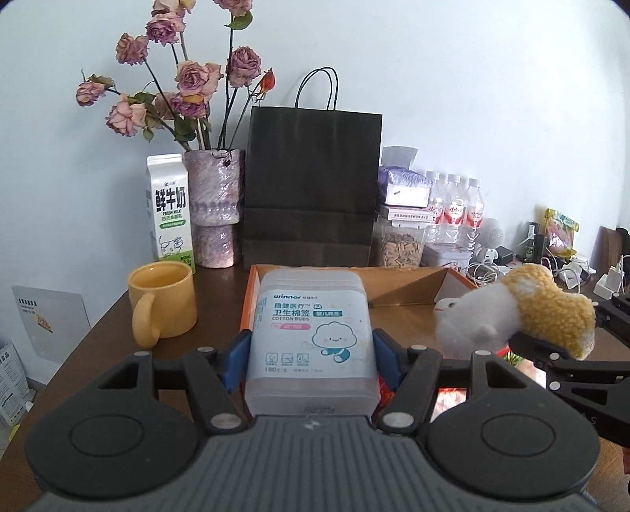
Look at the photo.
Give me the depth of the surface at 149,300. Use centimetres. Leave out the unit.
31.0

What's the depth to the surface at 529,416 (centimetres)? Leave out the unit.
4.9

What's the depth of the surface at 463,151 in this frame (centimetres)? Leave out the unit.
63.6

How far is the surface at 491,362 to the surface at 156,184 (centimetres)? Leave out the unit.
52.3

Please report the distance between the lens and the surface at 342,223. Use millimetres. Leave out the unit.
568

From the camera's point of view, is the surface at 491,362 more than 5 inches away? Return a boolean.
False

